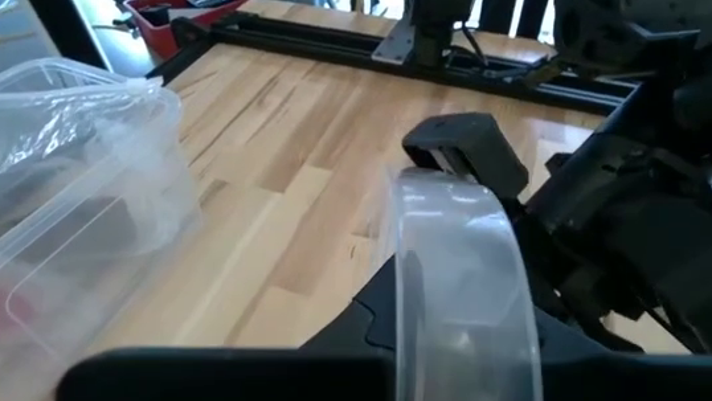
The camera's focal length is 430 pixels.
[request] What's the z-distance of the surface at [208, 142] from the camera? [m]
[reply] 0.553m
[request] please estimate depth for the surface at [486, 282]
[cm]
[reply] 7.3cm
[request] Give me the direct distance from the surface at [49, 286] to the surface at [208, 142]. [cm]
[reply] 26.7cm
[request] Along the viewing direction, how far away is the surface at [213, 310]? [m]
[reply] 0.393m
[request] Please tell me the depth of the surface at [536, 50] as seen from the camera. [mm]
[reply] 682mm
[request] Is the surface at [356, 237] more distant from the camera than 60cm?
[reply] No
